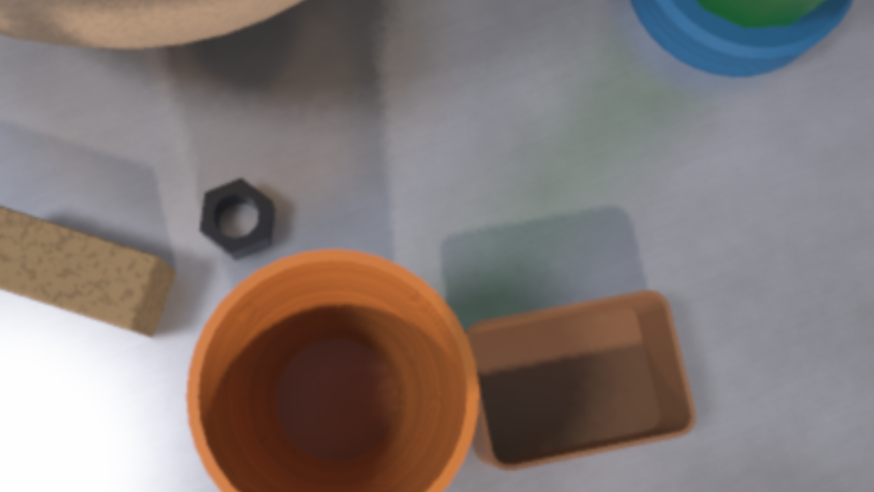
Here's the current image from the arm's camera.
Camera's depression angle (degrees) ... 76
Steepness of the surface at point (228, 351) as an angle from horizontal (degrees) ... 83
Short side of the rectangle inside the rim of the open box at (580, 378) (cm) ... 4.9
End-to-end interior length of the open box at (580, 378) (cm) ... 7.2
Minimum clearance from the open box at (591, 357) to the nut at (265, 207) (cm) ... 8.0
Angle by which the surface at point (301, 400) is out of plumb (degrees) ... 90
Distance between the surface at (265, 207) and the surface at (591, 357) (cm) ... 13.8
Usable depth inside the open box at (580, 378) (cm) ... 2.7
